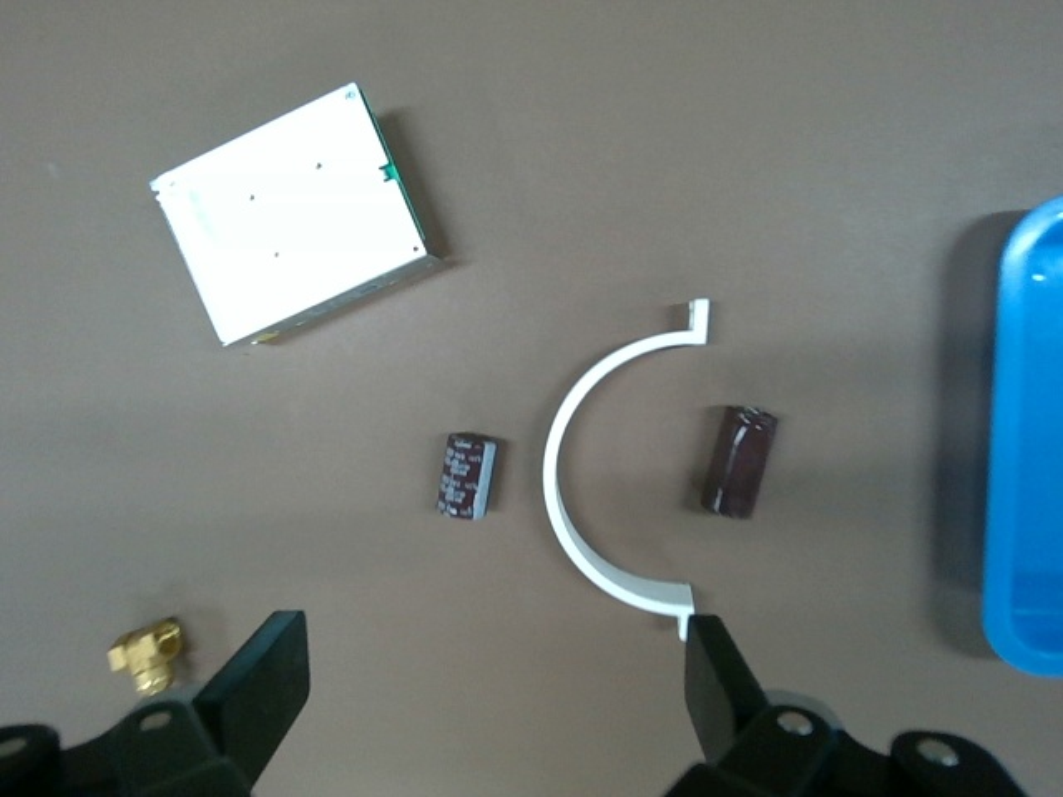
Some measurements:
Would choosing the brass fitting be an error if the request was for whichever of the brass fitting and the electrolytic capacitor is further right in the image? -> yes
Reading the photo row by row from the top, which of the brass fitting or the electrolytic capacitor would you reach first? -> the electrolytic capacitor
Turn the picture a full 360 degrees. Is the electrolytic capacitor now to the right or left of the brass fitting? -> right
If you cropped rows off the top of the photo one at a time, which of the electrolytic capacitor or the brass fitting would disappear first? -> the electrolytic capacitor
